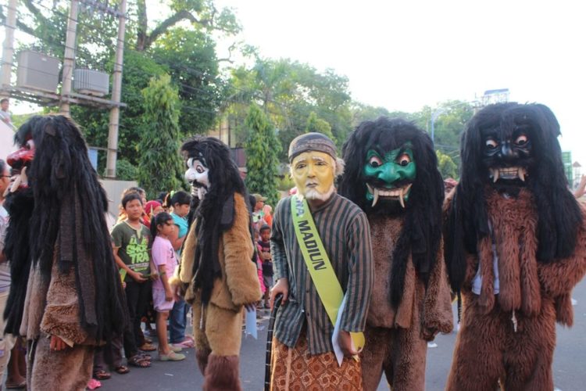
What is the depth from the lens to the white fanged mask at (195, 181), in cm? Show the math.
Opposite edges: (196, 157), (199, 199)
Real span across the view ~ 35.8 cm
Span in the image = sqrt((199 - 196)**2 + (199 - 157)**2) = 42 px
Focal length ~ 520 px
Distance from the camera = focal length * real span / span in the image = 520 * 35.8 / 42 = 443.2 cm
